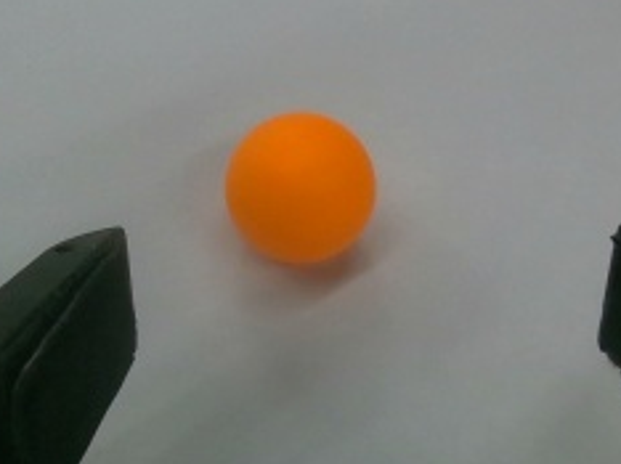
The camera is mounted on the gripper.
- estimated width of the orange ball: 3.7cm
